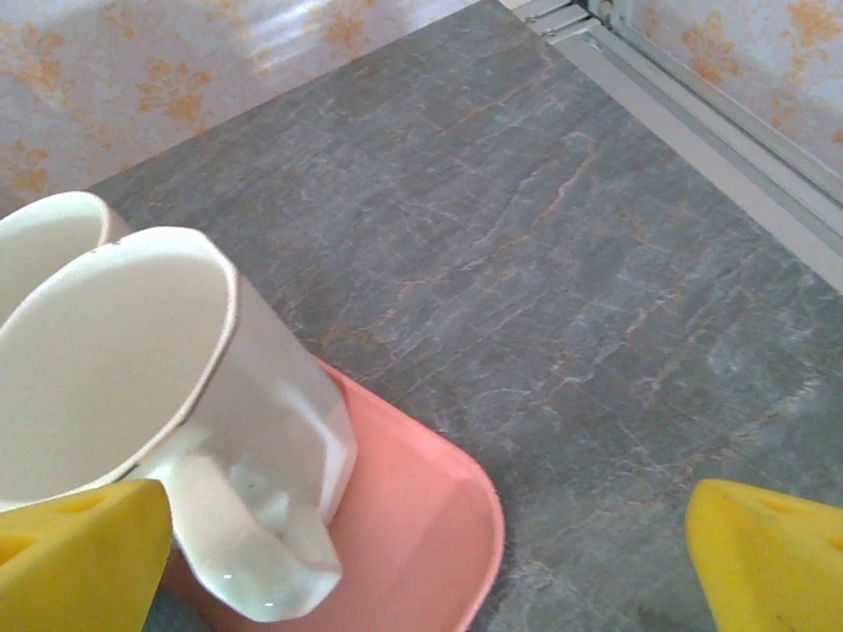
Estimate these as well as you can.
forward reach from the gripper tips to the white mug at pixel 158,382: 88 millimeters
the white mug at pixel 158,382 left/right of gripper: left
